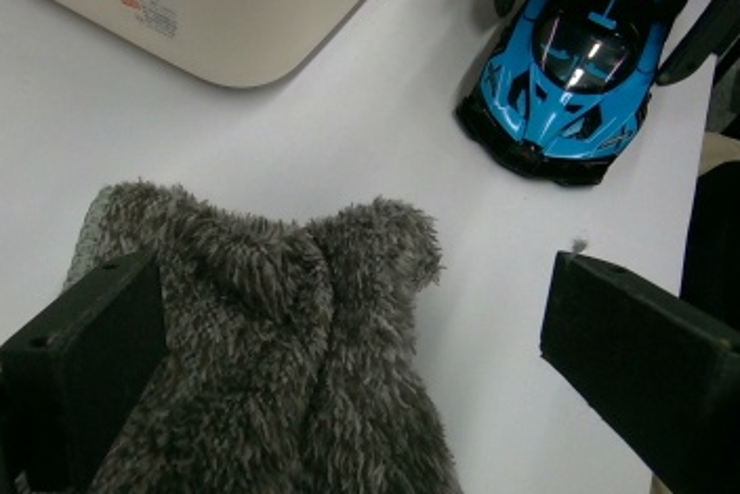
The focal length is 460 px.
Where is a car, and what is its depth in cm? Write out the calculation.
Location: (553, 110)
Edges: (509, 24), (645, 108)
Size in pixels = √((645 − 509)² + (108 − 24)²) = 160 px
Physical size ≈ 6.7 cm
Distance = focal length × physical size / size in pixels = 460 × 6.7 / 160 = 19.3 cm
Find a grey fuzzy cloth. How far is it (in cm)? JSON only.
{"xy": [286, 408], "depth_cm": 11.0}
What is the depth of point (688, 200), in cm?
19.7
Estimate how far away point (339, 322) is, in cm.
12.6
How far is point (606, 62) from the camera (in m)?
0.19
